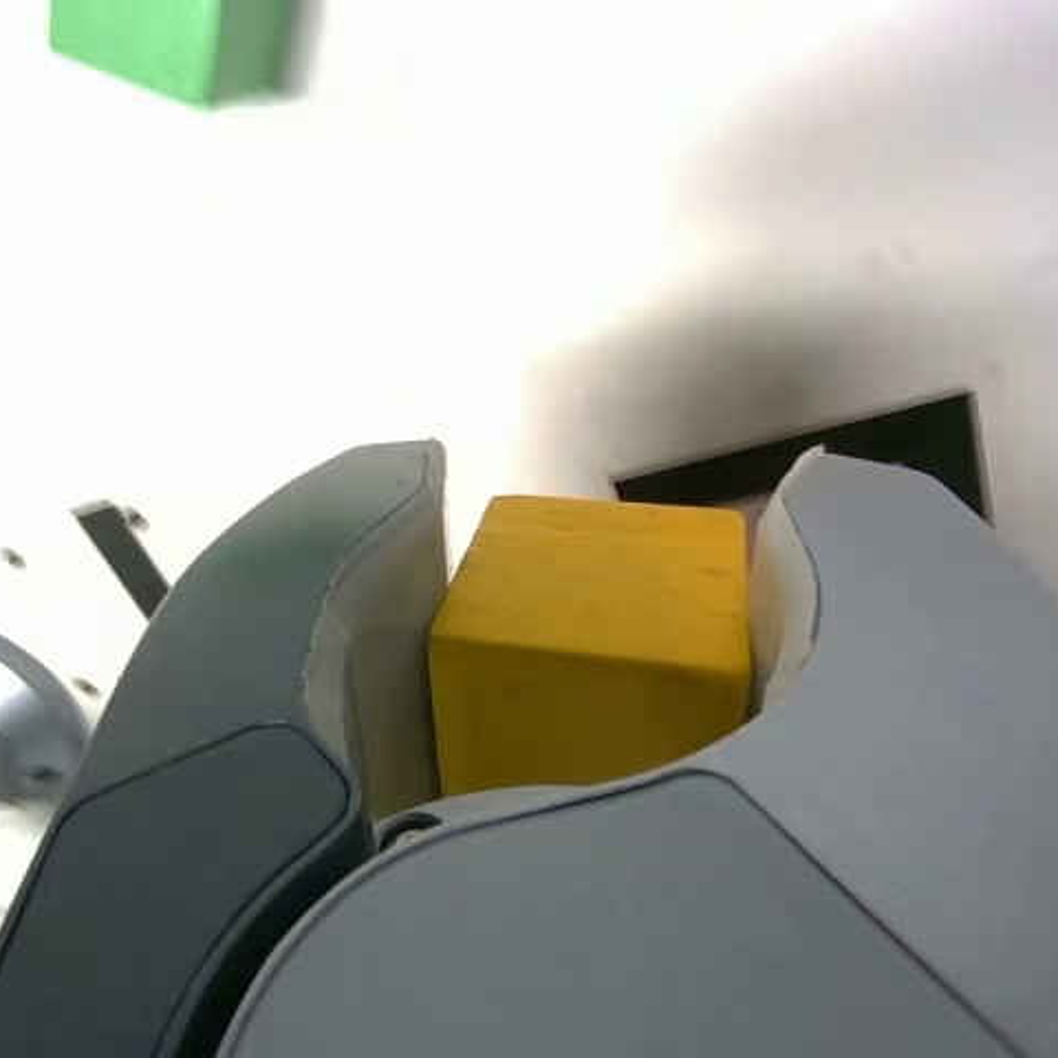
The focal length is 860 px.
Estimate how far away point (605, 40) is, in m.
0.200
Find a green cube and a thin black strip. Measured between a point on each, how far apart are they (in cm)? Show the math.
Green cube: at (208, 54), depth ≈ 19.1 cm
Thin black strip: at (104, 523), depth ≈ 31.6 cm
Gap across the image ≈ 12.6 cm
Depth gap = 31.6 − 19.1 = 12.5 cm
Straight-line distance = √(gap across the image² + depth gap²) = √(12.6² + 12.5²) = 17.7 cm
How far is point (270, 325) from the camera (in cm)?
25.9
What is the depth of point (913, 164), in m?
0.199
